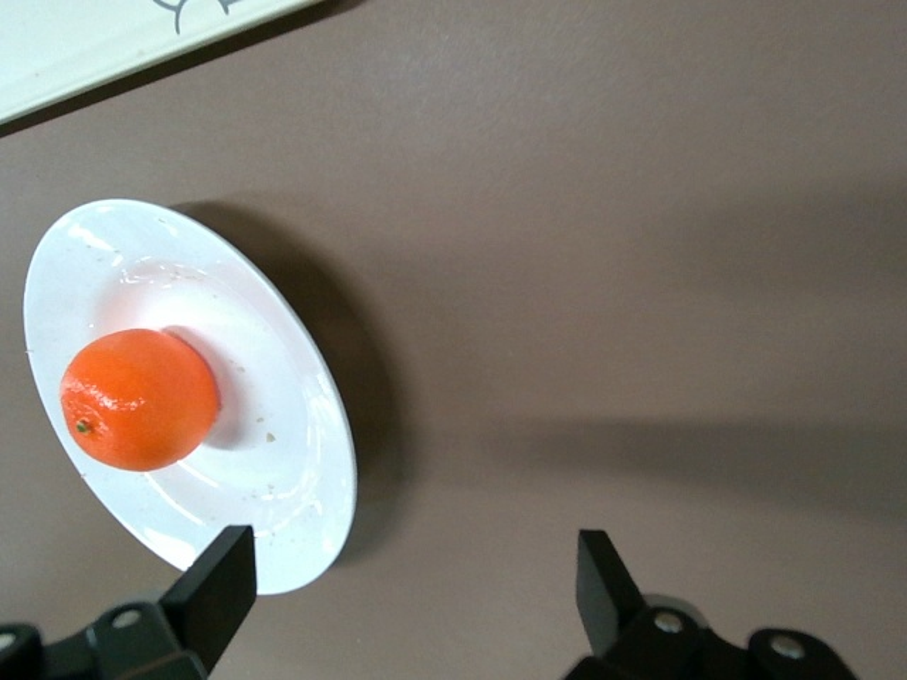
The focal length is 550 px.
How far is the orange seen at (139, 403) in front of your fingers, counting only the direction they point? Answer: 10.5 centimeters.
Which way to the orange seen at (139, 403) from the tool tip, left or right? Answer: Left.
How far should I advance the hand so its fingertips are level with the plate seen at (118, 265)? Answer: 12.8 centimeters.
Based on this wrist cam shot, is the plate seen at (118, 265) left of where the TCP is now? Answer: Yes.
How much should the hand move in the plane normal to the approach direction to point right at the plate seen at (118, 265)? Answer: Left 16.2 centimeters, then up 8.5 centimeters.
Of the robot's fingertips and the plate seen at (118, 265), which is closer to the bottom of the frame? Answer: The robot's fingertips.
